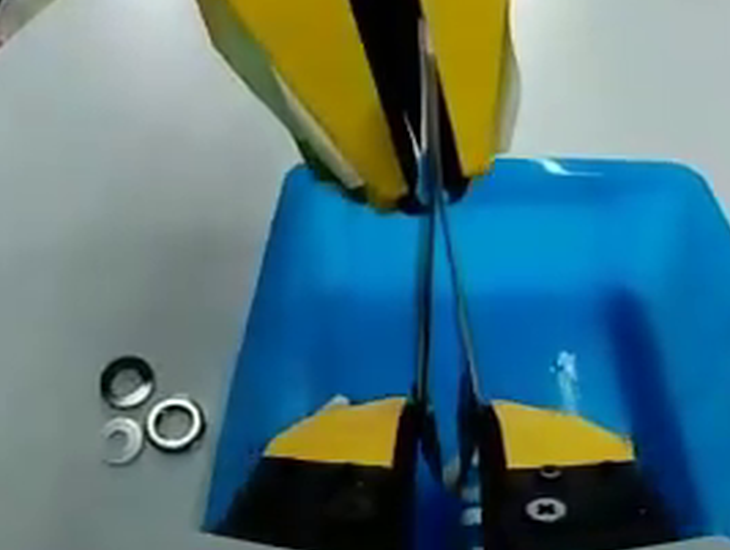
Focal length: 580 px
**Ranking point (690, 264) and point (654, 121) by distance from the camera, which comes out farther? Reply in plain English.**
The farther one is point (654, 121).

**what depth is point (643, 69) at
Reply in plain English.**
Around 29.3 cm.

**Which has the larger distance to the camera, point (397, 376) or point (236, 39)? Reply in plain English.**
Point (397, 376) sits farther back.

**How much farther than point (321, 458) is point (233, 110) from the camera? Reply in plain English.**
Approximately 18.5 cm.

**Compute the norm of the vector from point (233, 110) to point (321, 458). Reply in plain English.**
About 22.3 cm, straight-line.

